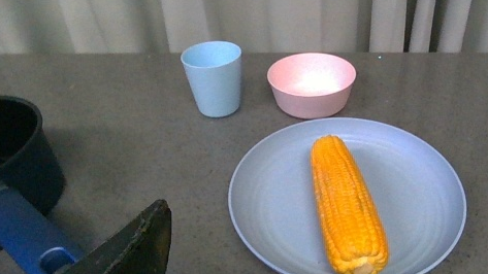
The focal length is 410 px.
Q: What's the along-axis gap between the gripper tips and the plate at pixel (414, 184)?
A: approx. 25 centimetres
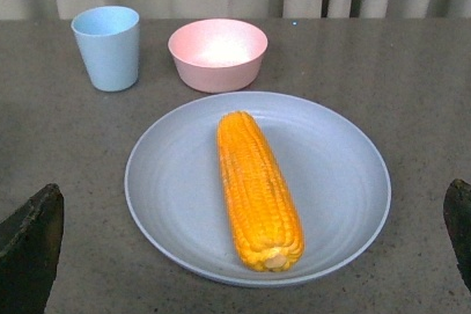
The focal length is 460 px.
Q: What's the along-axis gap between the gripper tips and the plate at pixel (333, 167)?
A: approx. 25 centimetres
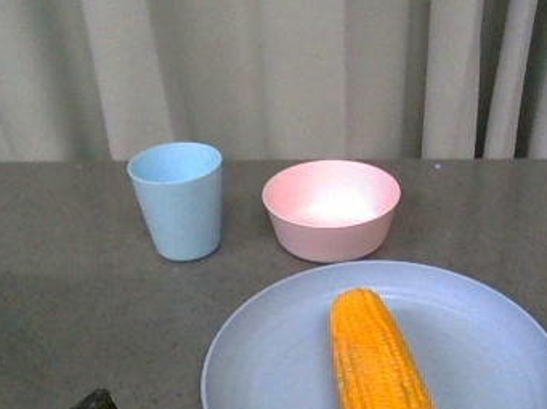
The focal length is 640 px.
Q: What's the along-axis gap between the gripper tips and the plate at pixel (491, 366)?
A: approx. 25 centimetres
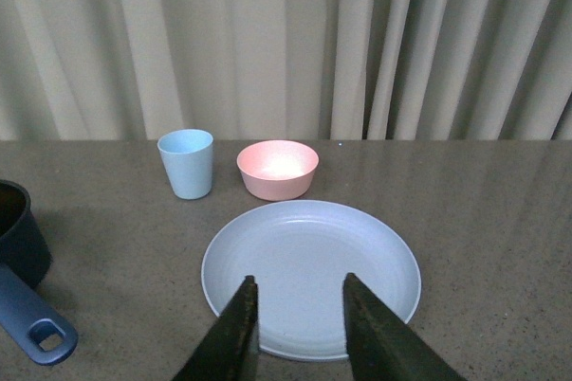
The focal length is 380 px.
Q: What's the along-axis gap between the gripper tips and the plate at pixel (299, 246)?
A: approx. 28 centimetres
